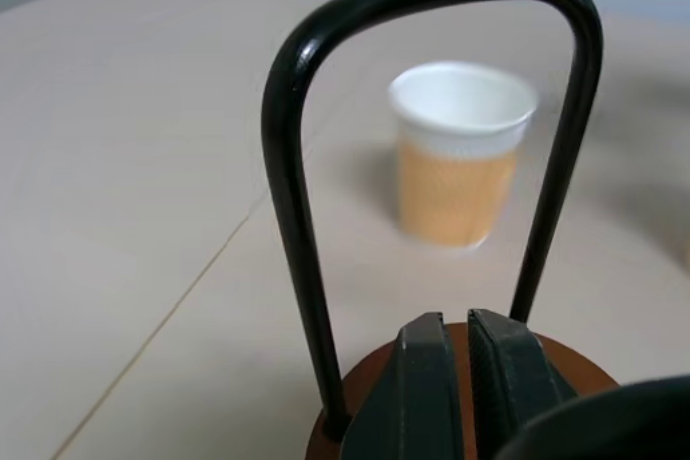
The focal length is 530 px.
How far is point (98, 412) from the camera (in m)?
0.22
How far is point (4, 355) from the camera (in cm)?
24.3
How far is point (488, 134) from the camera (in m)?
0.25
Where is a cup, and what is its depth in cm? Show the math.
Location: (462, 111)
Edge pixels: (417, 236), (473, 65)
Span in pixels = sqrt((473 - 417)**2 + (236 - 65)**2) = 180 px
Real span ~ 10.0 cm
Depth = focal length * real span / span in pixels = 530 * 10.0 / 180 = 29.4 cm
